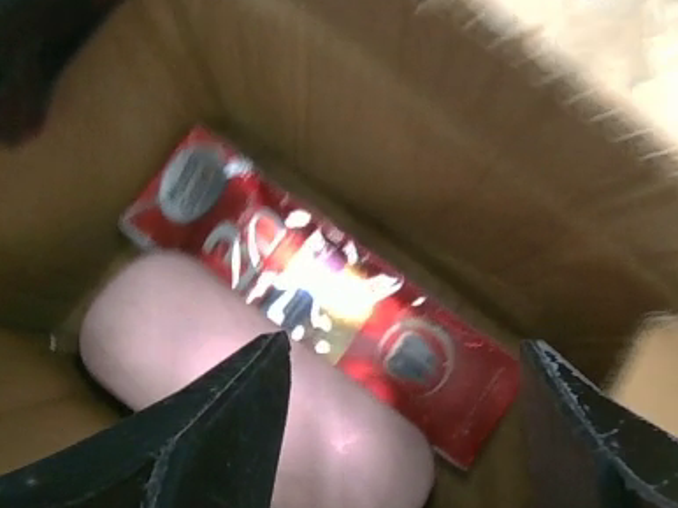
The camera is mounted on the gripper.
Between the surface at 373,239 and the surface at 587,203, the object deeper in the scene is the surface at 373,239.
As for the surface at 213,438 and the surface at 11,297, the farther away is the surface at 11,297.
In this photo, of the surface at 118,480 and the surface at 259,440, the one closer to the camera is the surface at 118,480.
